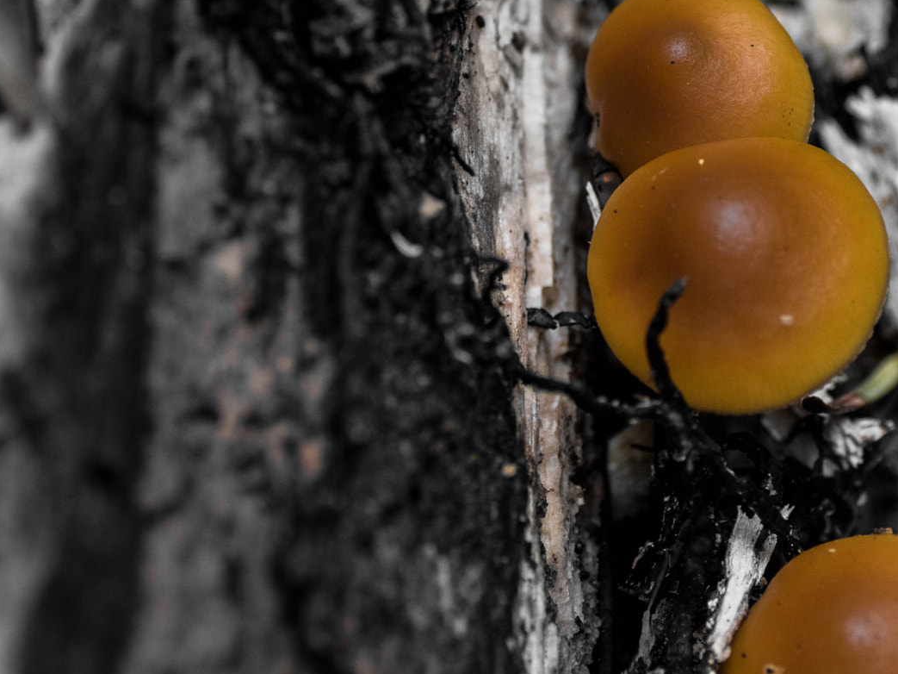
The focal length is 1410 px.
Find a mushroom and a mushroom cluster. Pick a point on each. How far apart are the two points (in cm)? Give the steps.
Mushroom: at (742, 269), depth ~ 11.2 cm
Mushroom cluster: at (742, 345), depth ~ 11.4 cm
Gap in the image plane ~ 0.6 cm
Depth gap = 11.4 - 11.2 = 0.2 cm
Total distance = sqrt(gap in the image plane**2 + depth gap**2) = sqrt(0.6**2 + 0.2**2) = 0.6 cm
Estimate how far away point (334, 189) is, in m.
0.109
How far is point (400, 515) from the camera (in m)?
0.106
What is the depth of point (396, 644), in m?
0.103
